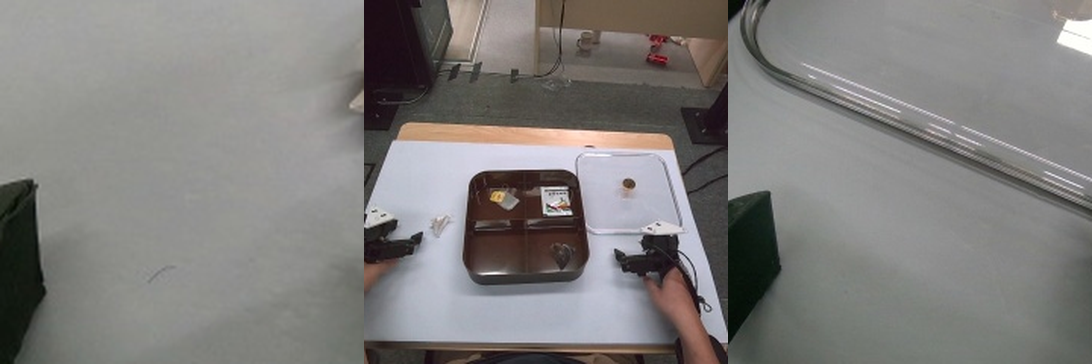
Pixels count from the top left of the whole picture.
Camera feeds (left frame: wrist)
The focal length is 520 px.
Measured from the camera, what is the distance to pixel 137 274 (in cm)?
10.7

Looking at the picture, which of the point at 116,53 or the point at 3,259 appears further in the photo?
the point at 116,53

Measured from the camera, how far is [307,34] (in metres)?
0.140

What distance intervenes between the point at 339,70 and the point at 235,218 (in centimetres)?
5.0

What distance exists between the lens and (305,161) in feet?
0.396

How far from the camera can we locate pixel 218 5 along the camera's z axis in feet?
0.471

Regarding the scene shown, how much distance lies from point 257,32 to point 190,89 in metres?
0.027

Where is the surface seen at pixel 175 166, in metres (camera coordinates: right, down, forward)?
(-0.001, -0.004, 0.119)

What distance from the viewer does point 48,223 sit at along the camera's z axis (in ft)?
0.365

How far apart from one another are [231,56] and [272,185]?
0.038 meters

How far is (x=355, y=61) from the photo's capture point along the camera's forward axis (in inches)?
5.34

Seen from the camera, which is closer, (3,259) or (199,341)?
(3,259)

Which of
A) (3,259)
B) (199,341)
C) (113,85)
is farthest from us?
(113,85)

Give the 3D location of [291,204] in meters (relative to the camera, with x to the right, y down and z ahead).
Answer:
(0.024, 0.005, 0.115)

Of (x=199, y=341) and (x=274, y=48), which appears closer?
(x=199, y=341)

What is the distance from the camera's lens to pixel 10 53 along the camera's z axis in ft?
0.439

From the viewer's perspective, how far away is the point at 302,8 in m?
0.144

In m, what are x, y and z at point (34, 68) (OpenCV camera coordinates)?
(-0.038, -0.029, 0.132)

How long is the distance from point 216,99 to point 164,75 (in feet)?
0.049

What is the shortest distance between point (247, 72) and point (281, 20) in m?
0.021

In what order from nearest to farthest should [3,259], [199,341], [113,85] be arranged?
[3,259] < [199,341] < [113,85]

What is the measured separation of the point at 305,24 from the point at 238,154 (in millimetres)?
46

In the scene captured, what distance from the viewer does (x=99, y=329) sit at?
0.101 metres
